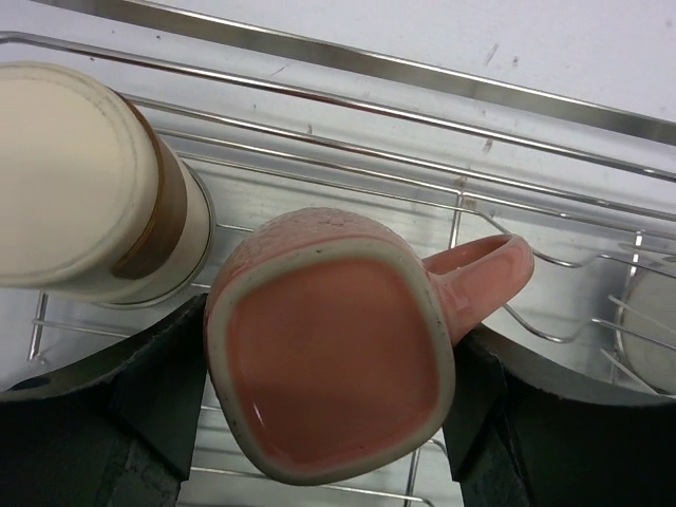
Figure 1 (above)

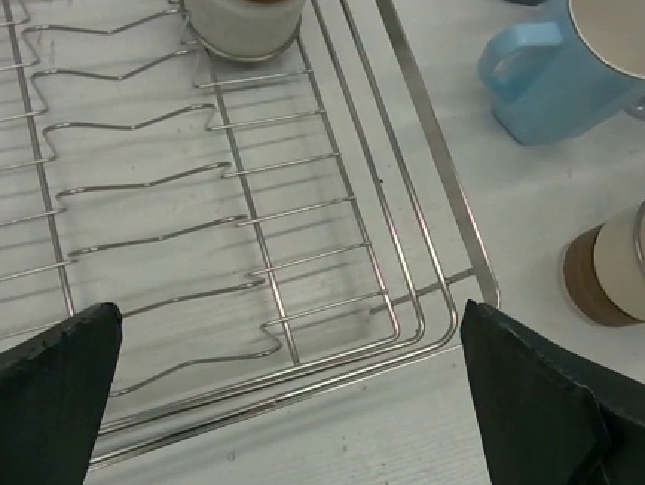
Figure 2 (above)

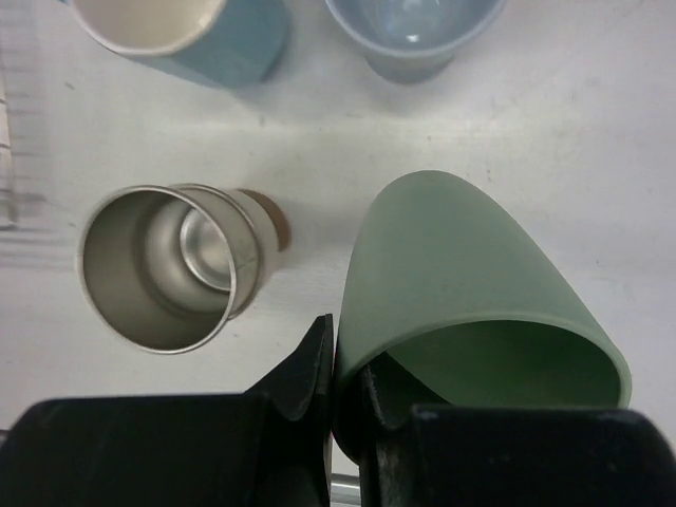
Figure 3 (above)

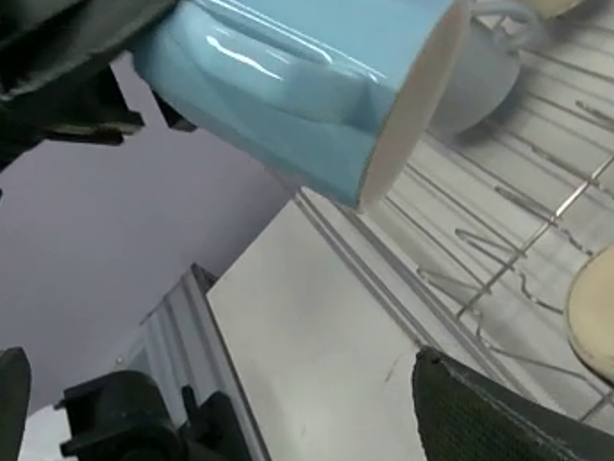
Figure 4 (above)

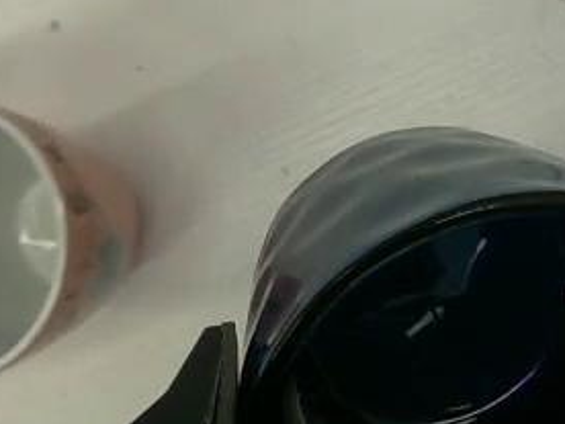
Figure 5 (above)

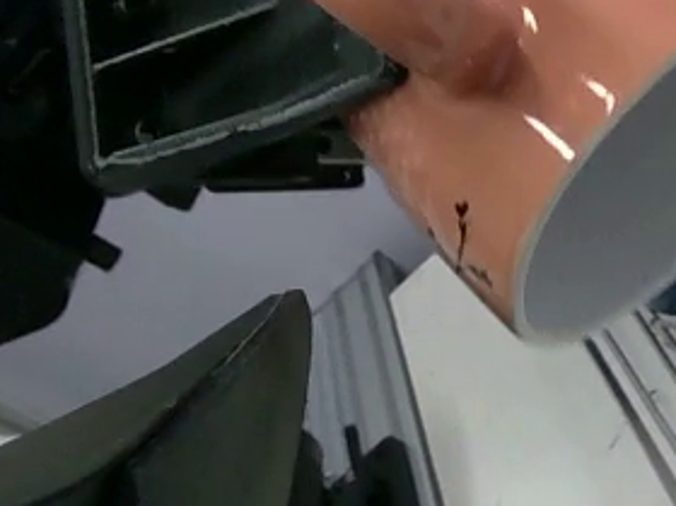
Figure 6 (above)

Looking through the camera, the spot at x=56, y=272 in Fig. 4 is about 0.72 m away.
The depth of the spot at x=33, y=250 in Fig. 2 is 0.33 m.
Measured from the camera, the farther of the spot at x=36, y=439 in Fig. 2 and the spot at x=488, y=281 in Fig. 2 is the spot at x=488, y=281 in Fig. 2.
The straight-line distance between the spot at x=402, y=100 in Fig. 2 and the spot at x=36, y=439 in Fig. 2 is 0.35 m.
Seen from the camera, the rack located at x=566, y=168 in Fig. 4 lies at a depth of 0.48 m.
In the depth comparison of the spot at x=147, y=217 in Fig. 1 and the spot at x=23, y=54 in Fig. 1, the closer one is the spot at x=147, y=217 in Fig. 1.
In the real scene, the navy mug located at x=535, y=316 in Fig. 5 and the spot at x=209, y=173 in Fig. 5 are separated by 0.15 m, point to point.
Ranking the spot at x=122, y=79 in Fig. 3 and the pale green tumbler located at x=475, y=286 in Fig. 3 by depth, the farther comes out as the spot at x=122, y=79 in Fig. 3.
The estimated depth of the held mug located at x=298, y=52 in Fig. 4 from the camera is 0.23 m.
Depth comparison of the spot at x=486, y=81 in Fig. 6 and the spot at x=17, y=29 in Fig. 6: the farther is the spot at x=17, y=29 in Fig. 6.
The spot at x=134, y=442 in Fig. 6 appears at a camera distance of 0.09 m.
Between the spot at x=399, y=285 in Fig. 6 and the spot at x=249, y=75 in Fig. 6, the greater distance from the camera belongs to the spot at x=399, y=285 in Fig. 6.
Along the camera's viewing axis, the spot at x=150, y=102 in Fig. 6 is 0.22 m out.
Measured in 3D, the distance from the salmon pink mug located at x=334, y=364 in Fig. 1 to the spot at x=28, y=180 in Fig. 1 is 0.10 m.
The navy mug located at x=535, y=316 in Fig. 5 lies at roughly 0.19 m from the camera.
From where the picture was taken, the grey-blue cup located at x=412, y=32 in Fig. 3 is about 0.26 m away.
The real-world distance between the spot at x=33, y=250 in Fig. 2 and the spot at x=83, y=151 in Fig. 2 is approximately 0.07 m.
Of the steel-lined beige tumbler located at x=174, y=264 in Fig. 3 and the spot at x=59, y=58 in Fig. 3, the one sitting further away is the spot at x=59, y=58 in Fig. 3.
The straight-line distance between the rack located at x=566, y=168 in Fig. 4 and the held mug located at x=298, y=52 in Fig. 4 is 0.31 m.
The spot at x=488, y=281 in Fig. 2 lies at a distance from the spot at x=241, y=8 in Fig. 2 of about 0.20 m.
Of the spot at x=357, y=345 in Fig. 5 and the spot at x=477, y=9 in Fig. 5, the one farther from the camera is the spot at x=477, y=9 in Fig. 5.
